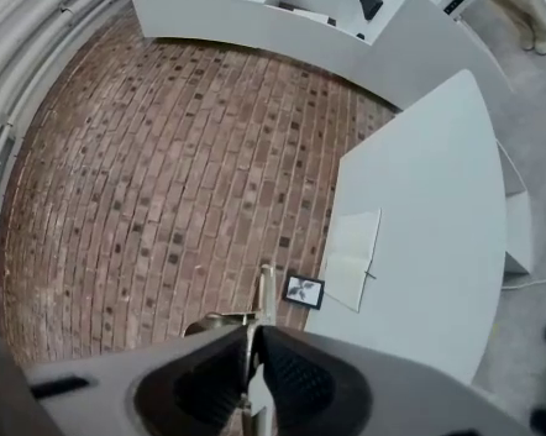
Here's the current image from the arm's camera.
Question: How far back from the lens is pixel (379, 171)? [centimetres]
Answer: 53.6 centimetres

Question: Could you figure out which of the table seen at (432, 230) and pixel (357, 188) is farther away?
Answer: Pixel (357, 188)

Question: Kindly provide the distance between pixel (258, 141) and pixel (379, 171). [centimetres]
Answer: 49.6 centimetres

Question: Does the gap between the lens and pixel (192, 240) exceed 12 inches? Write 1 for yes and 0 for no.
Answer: 1

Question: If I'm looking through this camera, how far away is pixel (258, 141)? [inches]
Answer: 30.9 inches

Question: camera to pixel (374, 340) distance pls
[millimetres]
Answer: 356 millimetres

